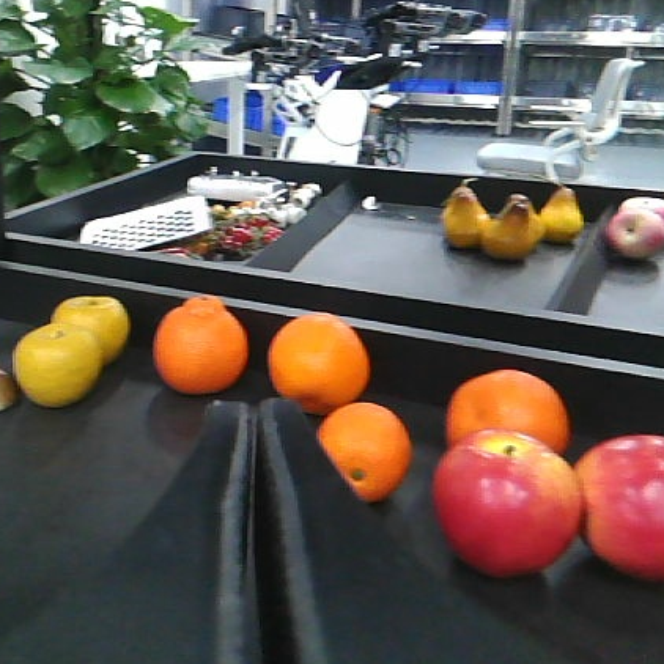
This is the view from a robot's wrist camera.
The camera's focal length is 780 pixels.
width of the dark apple seen at [509, 502] in scene:
0.091 m
more remote of the potted plant and the orange seen at [365, 439]:
the potted plant
